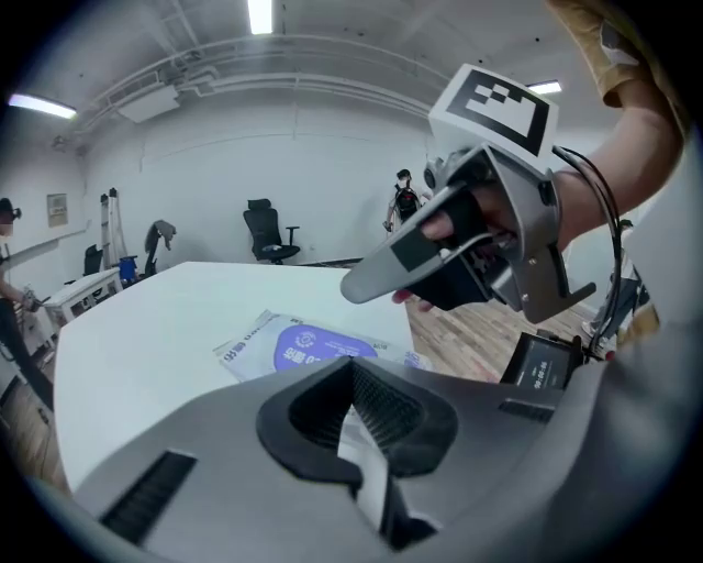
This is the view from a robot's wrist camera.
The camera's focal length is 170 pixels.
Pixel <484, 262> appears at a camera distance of 112 millimetres.
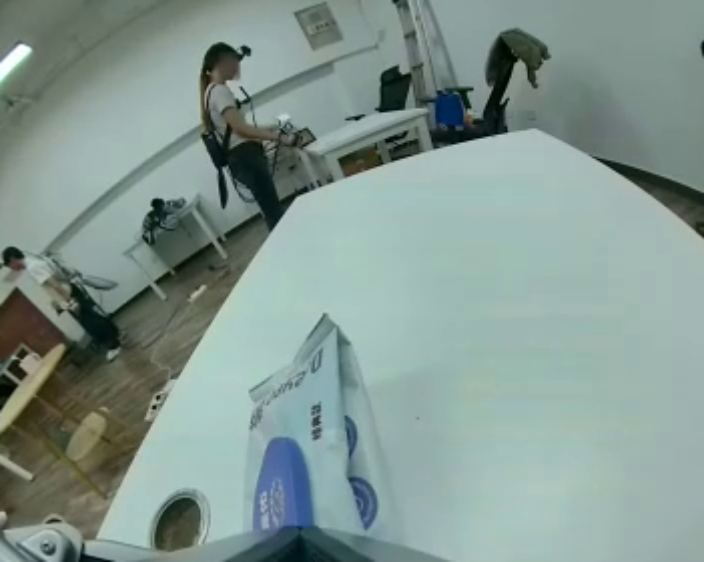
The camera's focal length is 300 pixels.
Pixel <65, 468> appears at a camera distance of 1375 millimetres.
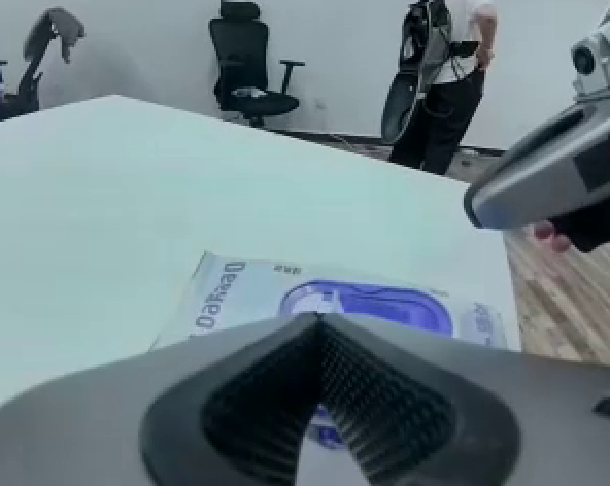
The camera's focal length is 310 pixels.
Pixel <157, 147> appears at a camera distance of 463 millimetres.
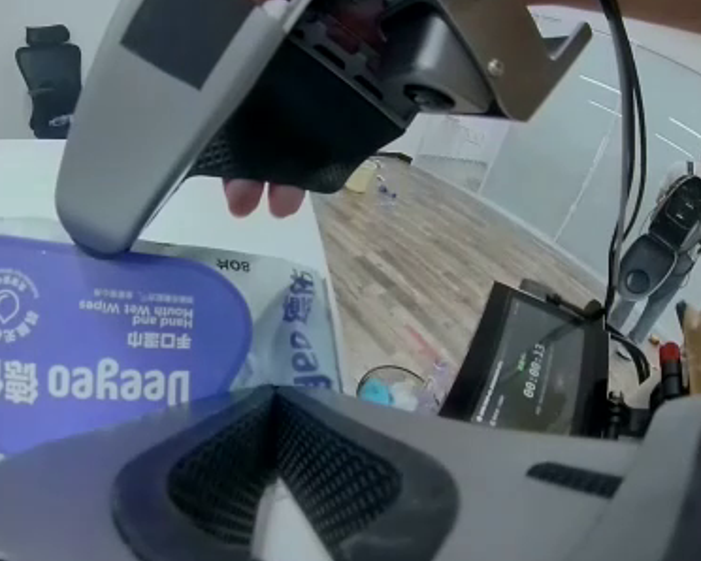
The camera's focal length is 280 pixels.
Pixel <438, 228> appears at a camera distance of 2516 millimetres.
